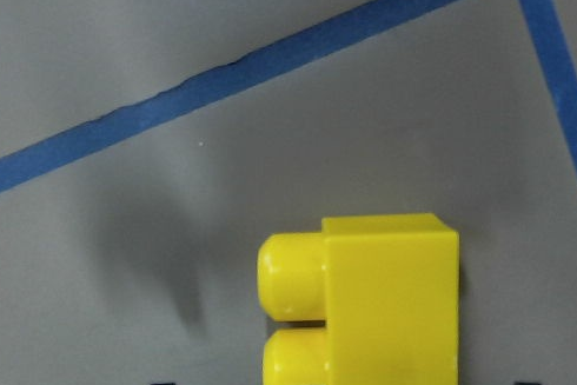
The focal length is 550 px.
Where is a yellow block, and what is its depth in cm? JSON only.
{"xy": [371, 276], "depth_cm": 15.4}
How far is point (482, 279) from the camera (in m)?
0.185
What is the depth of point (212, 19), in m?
0.169
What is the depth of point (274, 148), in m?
0.176
